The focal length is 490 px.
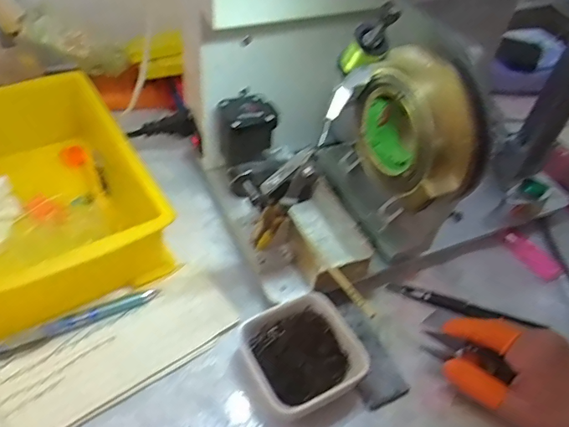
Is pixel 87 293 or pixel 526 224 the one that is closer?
pixel 87 293

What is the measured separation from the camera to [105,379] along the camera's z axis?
364 mm

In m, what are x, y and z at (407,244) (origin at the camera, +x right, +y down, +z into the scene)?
(0.108, 0.027, 0.430)

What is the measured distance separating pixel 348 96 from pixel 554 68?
39.9 cm

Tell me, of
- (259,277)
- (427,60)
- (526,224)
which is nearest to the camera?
(427,60)

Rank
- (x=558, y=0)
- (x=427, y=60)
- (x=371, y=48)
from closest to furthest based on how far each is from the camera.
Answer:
(x=427, y=60), (x=371, y=48), (x=558, y=0)

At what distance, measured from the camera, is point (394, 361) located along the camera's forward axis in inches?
15.64

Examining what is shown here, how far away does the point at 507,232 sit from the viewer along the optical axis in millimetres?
479

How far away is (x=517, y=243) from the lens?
0.48 m

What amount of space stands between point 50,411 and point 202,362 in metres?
0.11

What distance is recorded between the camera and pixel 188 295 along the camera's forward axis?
41.3 cm

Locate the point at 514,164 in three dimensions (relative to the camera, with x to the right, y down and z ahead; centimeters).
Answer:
(23.5, -5.0, 50.2)

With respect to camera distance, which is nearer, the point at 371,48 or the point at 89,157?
the point at 371,48

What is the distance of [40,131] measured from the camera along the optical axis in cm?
51.4

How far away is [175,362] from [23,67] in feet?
1.18

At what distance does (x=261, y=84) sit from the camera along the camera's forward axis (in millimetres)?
533

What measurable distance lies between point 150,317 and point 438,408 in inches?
9.31

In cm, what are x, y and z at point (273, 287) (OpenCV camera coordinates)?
(-1.0, 6.2, 41.3)

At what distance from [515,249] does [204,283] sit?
0.30 m

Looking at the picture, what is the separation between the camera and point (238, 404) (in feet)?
1.18

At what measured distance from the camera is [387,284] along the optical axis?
0.44 m

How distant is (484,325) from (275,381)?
160mm

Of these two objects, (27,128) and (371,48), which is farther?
(27,128)
